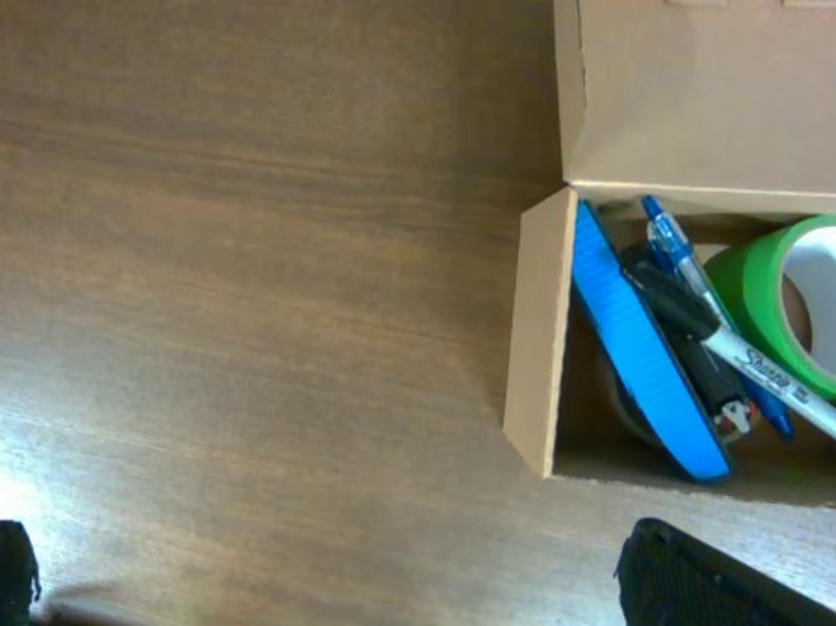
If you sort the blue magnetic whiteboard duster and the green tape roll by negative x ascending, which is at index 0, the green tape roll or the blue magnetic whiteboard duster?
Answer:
the green tape roll
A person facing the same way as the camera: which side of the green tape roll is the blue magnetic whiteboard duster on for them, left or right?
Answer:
left
